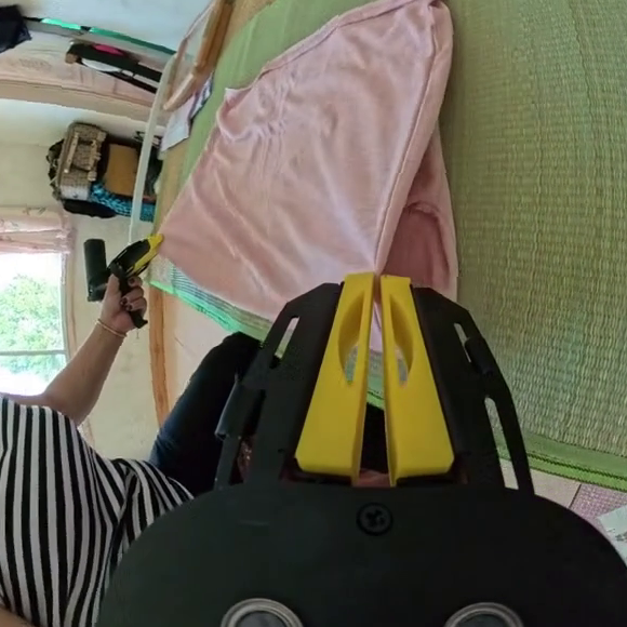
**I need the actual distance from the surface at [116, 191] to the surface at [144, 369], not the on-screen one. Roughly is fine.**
about 194 cm

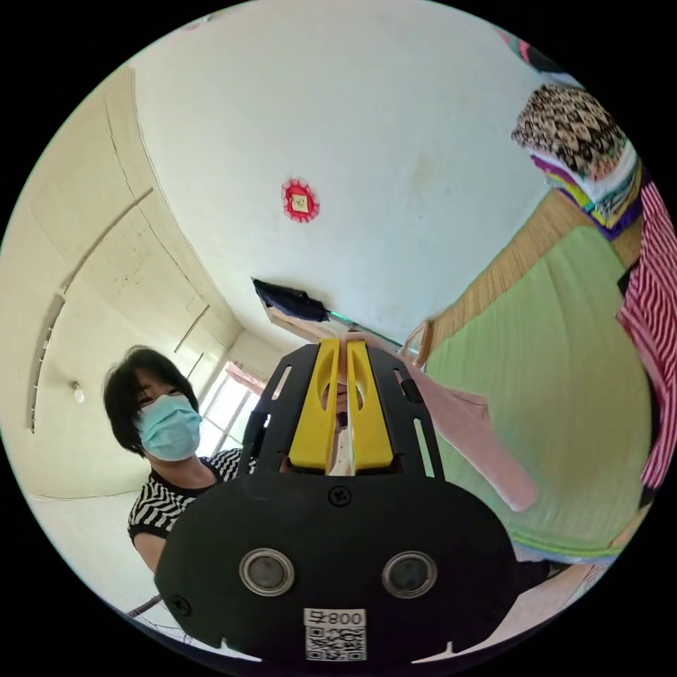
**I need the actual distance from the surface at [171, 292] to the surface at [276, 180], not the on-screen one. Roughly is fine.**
about 187 cm

